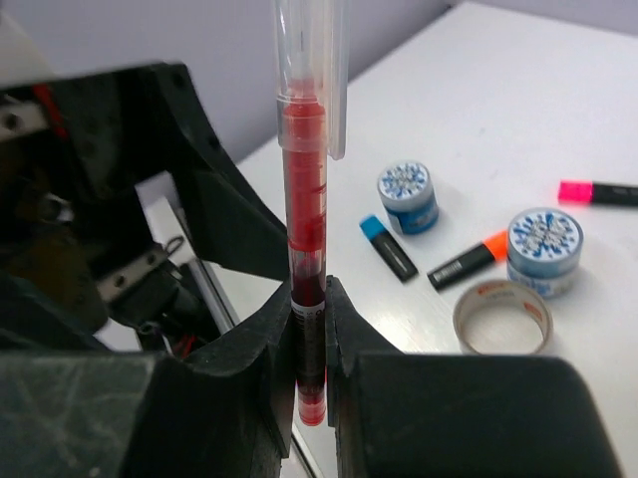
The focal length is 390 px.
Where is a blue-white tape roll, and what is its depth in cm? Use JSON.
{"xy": [543, 234], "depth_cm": 36.4}
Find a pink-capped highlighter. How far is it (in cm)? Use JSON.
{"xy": [583, 193], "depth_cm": 43.5}
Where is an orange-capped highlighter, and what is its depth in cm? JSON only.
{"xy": [488, 253], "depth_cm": 43.2}
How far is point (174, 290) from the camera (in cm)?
47.8
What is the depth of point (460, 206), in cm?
50.0
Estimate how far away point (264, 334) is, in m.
0.090
